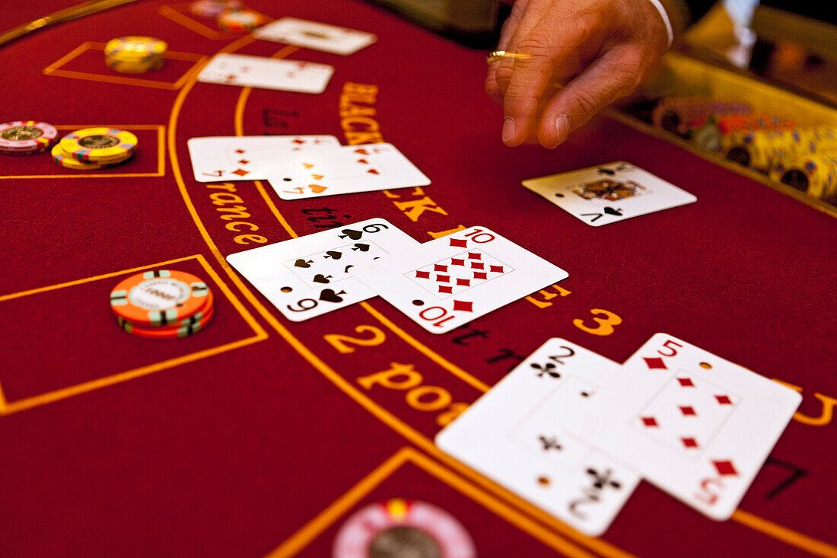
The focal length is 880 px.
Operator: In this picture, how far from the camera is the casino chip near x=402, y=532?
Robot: Somewhere near 25.1 cm.
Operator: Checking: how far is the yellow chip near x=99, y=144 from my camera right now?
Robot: The yellow chip near x=99, y=144 sits about 43.1 cm away.
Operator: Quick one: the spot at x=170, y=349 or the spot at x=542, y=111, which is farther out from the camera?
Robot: the spot at x=542, y=111
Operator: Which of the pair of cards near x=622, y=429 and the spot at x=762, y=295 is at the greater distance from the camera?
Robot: My answer is the spot at x=762, y=295.
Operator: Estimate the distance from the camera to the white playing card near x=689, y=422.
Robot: 29.9 cm or so.
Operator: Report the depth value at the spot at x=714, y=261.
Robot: I'd estimate 40.8 cm.
